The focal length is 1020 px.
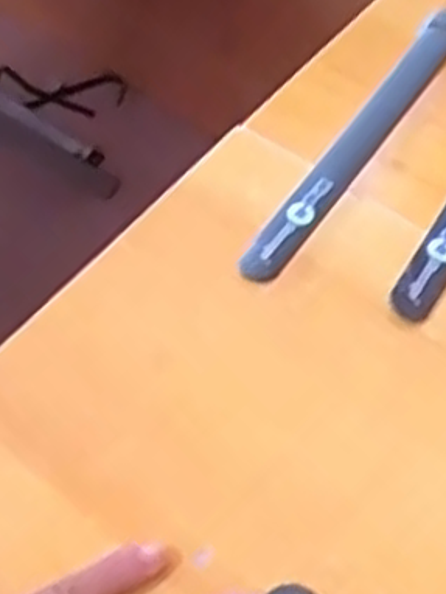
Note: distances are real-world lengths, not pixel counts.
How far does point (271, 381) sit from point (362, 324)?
4.9 cm

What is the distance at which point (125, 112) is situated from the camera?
1.221 m

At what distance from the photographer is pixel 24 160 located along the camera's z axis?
120.3cm

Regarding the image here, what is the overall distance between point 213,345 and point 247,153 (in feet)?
0.352

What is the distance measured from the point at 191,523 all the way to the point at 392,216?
0.573 ft

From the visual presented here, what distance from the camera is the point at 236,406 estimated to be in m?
0.437

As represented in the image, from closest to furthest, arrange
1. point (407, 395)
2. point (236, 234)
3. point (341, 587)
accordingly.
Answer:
1. point (341, 587)
2. point (407, 395)
3. point (236, 234)

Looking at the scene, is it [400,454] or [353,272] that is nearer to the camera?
[400,454]

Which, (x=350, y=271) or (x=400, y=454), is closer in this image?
(x=400, y=454)

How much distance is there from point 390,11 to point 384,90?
0.201ft

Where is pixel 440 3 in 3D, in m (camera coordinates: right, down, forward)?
(0.120, -0.161, 0.553)

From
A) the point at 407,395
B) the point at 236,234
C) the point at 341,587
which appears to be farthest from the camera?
the point at 236,234

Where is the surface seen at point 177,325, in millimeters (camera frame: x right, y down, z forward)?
(-20, 13, 456)

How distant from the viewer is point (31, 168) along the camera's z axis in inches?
47.76

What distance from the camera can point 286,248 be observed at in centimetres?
48.0

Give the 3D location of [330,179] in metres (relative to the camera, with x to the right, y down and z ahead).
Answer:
(0.053, -0.058, 0.498)

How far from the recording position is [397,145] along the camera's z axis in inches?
19.96

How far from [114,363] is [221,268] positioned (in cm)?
6.8

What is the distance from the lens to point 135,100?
121.6cm

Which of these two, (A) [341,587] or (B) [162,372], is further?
(B) [162,372]

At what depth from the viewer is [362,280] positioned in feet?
1.519

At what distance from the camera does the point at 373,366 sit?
1.448ft

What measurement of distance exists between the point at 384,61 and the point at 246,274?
0.500 ft
